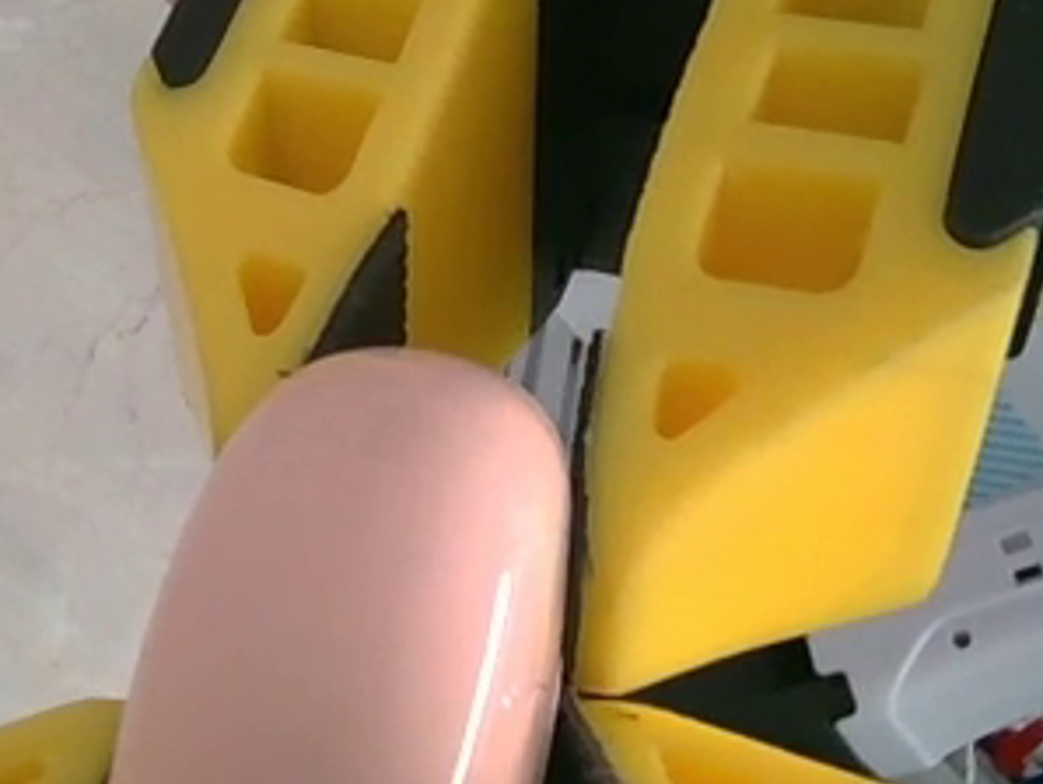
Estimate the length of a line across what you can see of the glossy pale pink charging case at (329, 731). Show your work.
Real span ≈ 2.1 cm
Opposite edges: (132, 692), (540, 774)
Span in the image = √((540 - 132)² + (774 - 692)²) = 416 px
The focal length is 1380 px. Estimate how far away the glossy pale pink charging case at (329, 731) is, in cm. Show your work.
Depth = focal length × real span / span in the image = 1380 × 2.1 / 416 = 7.0 cm
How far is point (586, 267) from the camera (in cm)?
17.0
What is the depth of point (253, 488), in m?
0.070
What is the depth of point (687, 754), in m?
0.075
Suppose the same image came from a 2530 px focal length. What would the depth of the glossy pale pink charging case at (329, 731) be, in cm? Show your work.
Depth = focal length × real span / span in the image = 2530 × 2.1 / 416 = 12.8 cm
